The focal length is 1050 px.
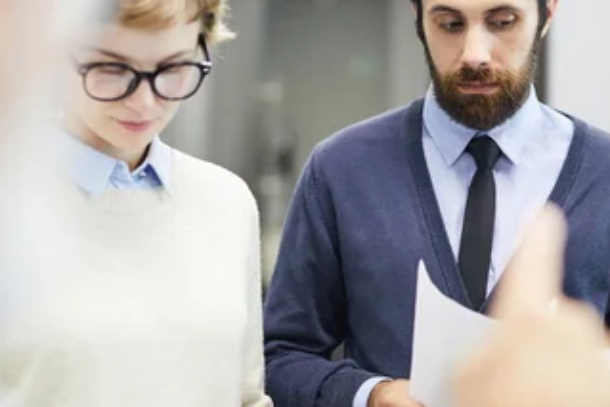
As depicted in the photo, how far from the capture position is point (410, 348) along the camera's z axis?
156 centimetres

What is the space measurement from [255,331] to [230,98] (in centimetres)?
465

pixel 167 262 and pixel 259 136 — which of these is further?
pixel 259 136

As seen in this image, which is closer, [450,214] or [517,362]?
[517,362]

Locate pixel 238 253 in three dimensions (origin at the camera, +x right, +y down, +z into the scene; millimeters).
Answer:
(-98, 73, 1554)

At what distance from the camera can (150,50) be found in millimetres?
1447

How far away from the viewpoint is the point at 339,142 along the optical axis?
1690 millimetres

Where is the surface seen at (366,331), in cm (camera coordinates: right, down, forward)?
(9, 19, 161)

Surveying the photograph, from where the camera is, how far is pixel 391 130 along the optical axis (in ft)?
5.56

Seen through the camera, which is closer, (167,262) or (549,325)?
(549,325)

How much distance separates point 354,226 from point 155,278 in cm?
32

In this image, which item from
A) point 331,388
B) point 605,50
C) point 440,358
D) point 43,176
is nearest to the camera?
point 43,176

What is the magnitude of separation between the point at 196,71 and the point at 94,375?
1.45ft

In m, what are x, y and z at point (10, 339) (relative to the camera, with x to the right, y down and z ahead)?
(-0.36, 0.17, 1.30)

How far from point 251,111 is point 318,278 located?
15.0 ft

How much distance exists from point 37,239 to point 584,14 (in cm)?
259

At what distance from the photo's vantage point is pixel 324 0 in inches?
249

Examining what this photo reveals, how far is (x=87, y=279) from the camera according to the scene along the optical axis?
1.42m

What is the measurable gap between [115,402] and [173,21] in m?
0.51

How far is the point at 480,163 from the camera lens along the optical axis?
5.40 feet

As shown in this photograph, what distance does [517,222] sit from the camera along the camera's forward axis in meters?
1.62

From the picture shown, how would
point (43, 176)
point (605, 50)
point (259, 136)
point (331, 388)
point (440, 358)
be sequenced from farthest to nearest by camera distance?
point (259, 136)
point (605, 50)
point (331, 388)
point (440, 358)
point (43, 176)

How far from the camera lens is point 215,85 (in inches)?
237
